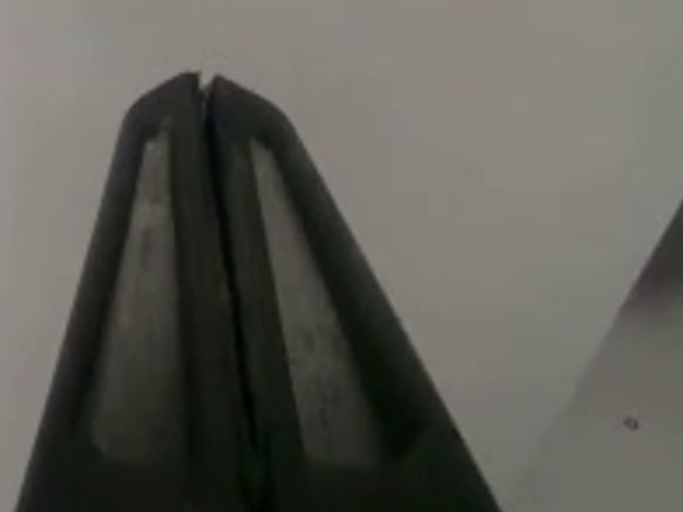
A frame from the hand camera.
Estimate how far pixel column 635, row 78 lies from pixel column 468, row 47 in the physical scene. 5.4 cm
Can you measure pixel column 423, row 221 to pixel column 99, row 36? 12.9 cm
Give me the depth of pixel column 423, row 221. 37.4 cm
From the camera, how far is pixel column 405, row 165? 35.3 cm
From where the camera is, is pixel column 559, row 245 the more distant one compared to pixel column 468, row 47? Yep
